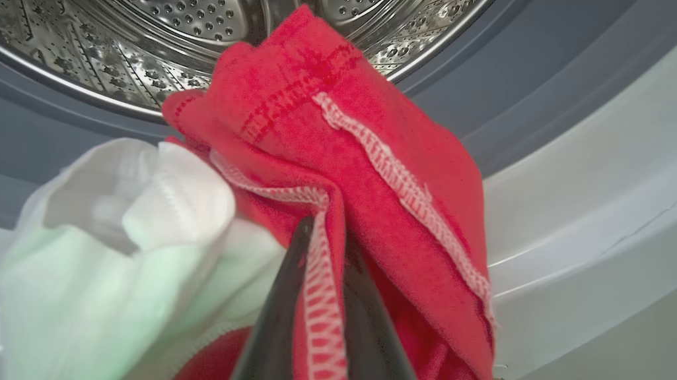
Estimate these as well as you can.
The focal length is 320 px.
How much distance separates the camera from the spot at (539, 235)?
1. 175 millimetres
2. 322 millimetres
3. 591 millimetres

1

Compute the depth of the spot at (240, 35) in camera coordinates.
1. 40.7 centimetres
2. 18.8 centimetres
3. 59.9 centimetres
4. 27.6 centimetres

1

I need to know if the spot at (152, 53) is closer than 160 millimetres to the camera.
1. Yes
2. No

2

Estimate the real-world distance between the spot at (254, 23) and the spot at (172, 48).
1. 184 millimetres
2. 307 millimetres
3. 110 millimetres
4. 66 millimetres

3

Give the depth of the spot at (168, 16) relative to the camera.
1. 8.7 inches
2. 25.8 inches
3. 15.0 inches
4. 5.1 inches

3

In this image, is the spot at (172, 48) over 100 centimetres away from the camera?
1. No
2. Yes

1

